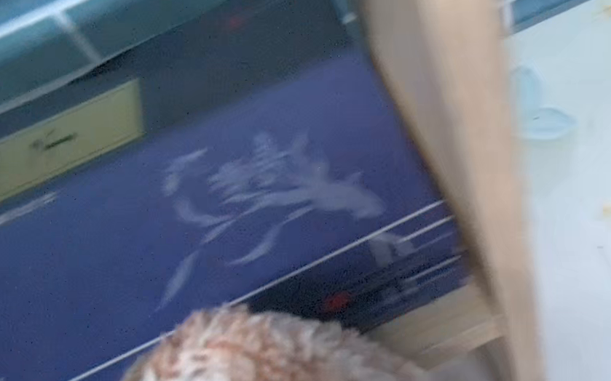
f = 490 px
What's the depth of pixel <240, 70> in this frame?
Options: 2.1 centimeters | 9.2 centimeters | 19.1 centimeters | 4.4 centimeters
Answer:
19.1 centimeters
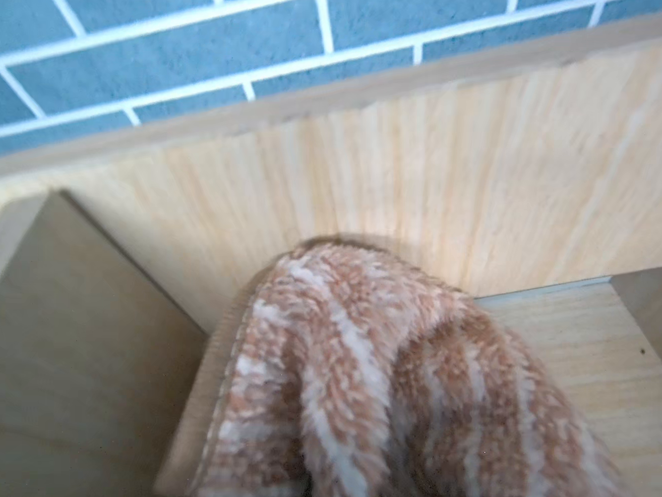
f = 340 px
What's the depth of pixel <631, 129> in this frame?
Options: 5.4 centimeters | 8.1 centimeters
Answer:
8.1 centimeters
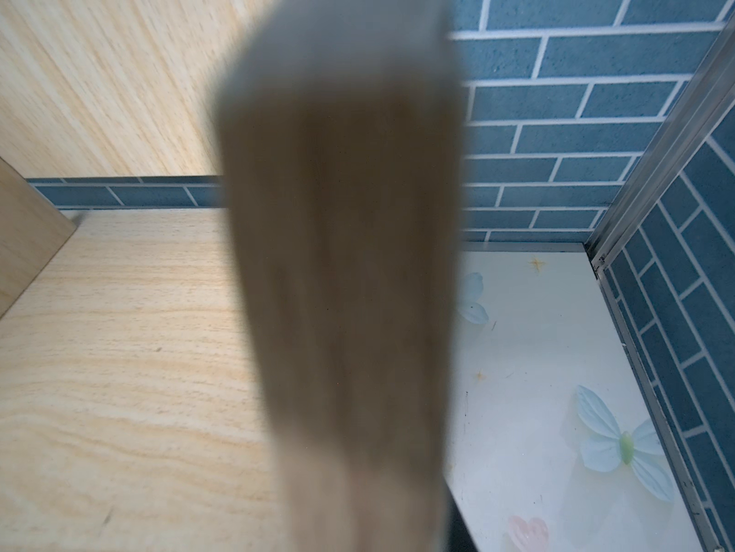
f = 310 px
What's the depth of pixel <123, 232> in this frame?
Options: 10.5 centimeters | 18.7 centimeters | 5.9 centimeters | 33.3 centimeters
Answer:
18.7 centimeters
